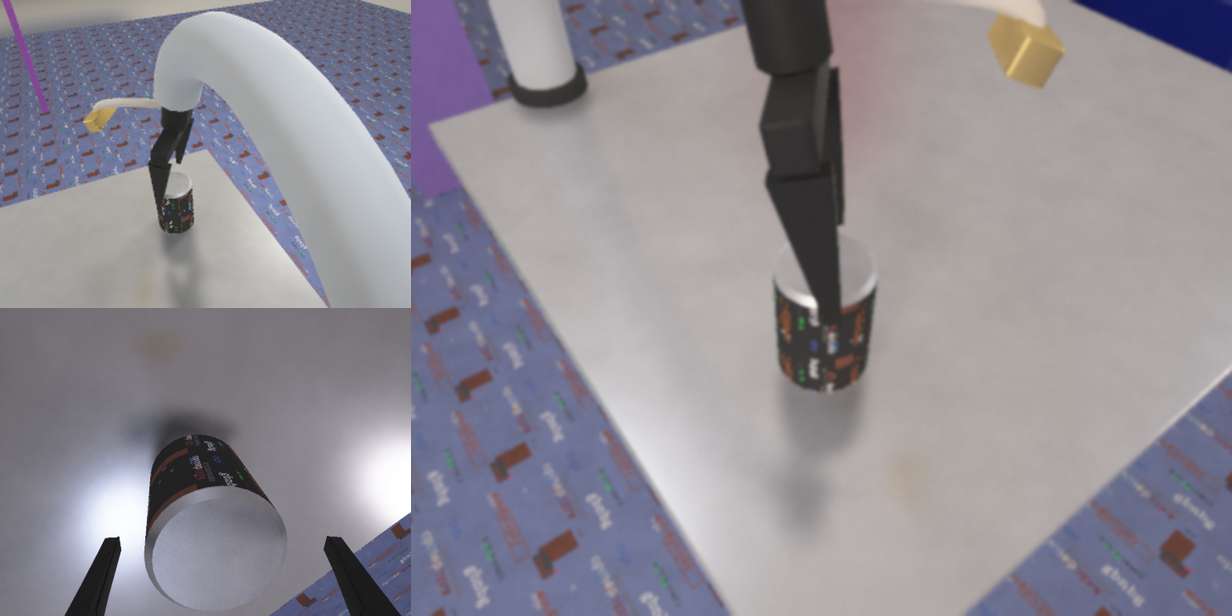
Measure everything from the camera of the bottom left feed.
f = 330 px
quick q: the point at (242,354) under 16 cm from the cam?
no
the depth at the can located at (209,527)? I need it in cm. Round it.
About 16 cm.
Of the point at (24,573) and the point at (96,364), is the latter farther from the camera?
no
Tell me the distance between the camera and the point at (196,481). I need it in cm. Round it.
It's about 16 cm away.
Depth of the point at (256,431) from the viewer? I need it in cm. Round it.
Roughly 26 cm.
Does the point at (70,442) lie farther from the camera than the point at (175,459)?
yes
I'm wondering how far the point at (70,442) is from the can located at (209,527). I need it in cm. Round it.
14 cm or so.
